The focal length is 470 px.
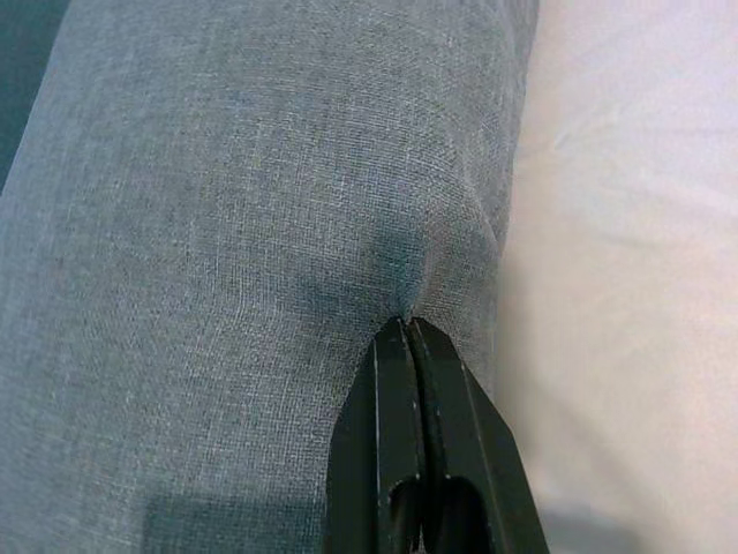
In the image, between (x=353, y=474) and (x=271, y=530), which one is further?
(x=271, y=530)

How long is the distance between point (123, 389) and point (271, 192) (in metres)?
0.06

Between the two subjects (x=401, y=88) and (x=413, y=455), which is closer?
(x=413, y=455)

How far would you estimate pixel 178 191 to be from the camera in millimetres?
117

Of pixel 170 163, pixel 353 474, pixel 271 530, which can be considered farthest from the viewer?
pixel 170 163

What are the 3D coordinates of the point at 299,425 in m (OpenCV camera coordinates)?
(-0.015, 0.034, 0.100)

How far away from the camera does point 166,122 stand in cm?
12.5

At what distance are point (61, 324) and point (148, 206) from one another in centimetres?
3.7

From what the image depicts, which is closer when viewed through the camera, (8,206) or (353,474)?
(353,474)

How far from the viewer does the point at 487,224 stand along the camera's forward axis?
120 millimetres

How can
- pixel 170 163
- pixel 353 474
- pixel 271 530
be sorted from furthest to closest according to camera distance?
pixel 170 163 → pixel 271 530 → pixel 353 474

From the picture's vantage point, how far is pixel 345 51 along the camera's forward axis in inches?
4.84

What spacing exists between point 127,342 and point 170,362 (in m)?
0.01

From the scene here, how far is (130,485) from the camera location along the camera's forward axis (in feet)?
0.33

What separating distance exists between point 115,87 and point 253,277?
80 millimetres

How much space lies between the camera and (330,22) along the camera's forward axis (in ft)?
0.41

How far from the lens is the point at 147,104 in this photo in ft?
0.43

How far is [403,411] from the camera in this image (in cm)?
7.5

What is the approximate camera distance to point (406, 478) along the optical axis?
0.216ft

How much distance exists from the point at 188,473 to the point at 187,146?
3.12 inches

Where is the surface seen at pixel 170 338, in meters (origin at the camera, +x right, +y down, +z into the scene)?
(-0.046, 0.016, 0.107)

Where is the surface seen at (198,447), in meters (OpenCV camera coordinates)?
(-0.037, 0.039, 0.100)
